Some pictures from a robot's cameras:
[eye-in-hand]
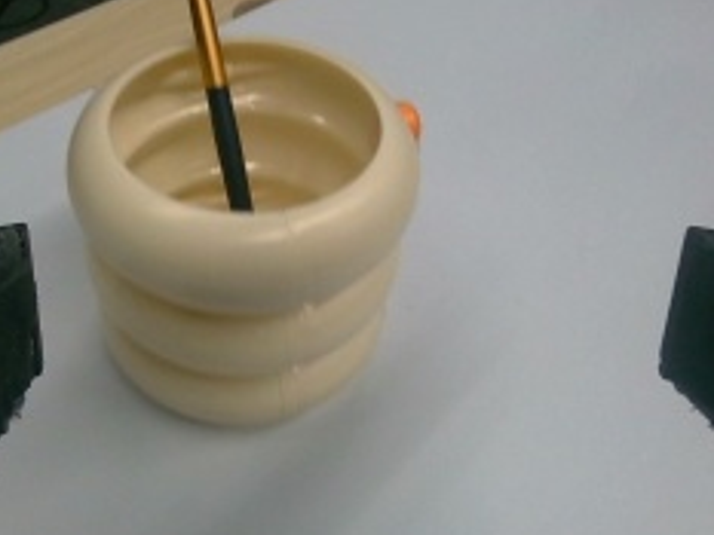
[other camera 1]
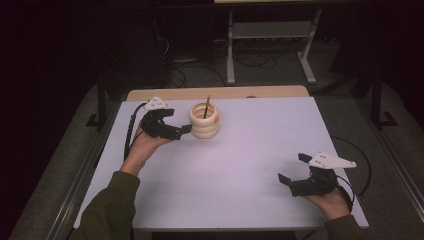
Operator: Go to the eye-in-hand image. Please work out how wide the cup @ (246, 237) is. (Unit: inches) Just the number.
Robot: 4.4
